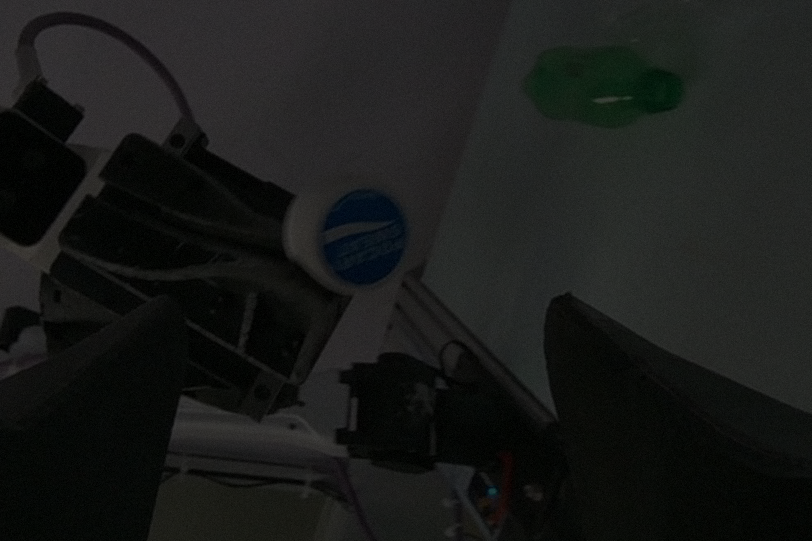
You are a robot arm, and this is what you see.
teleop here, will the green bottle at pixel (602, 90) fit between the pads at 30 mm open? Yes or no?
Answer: No
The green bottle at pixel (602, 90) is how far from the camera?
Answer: 511 mm
